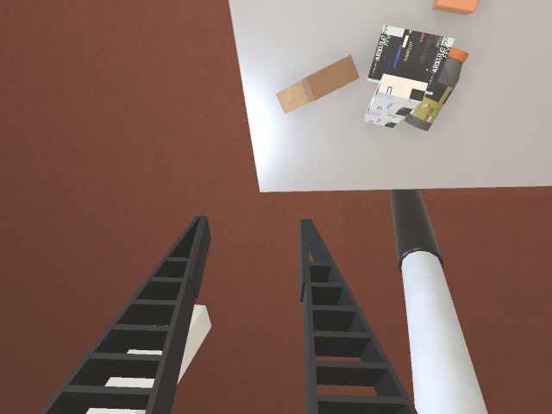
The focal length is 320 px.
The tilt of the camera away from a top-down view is 30 deg.
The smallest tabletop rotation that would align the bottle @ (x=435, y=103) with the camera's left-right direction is 70 deg.
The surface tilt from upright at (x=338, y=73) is 59 deg.
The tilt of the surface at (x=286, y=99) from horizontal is 0 deg.
